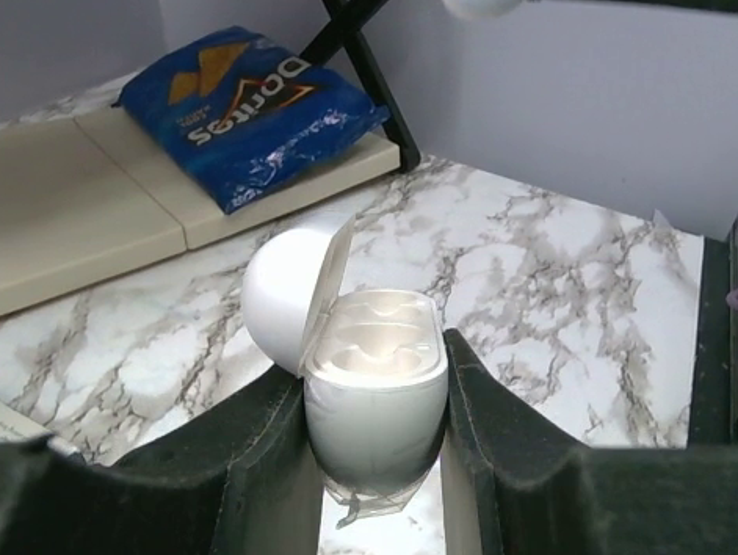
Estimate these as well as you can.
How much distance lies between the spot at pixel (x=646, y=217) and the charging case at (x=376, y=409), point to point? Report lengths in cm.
Around 65.1 centimetres, point to point.
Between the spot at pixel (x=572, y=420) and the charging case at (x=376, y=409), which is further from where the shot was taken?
The spot at pixel (x=572, y=420) is further away.
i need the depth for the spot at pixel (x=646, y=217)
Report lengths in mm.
Roughly 660 millimetres from the viewpoint.
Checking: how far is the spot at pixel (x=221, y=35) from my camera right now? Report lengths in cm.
Approximately 66.7 centimetres.
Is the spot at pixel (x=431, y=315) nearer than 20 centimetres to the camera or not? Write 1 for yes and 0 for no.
1
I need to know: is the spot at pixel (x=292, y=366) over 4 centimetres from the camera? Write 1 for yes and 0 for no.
1
